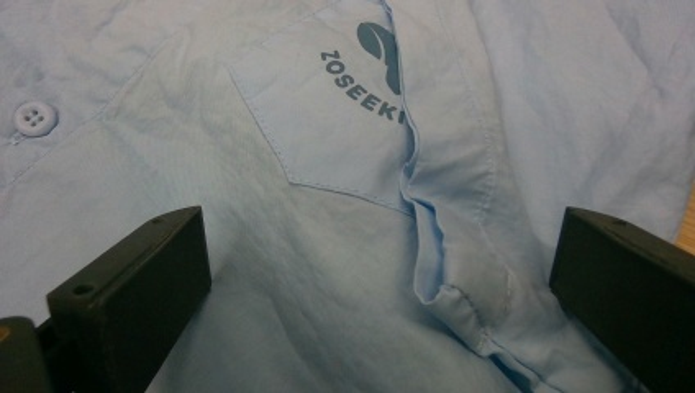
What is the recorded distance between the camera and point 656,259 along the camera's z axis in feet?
0.213

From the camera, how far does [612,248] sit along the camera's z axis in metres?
0.072
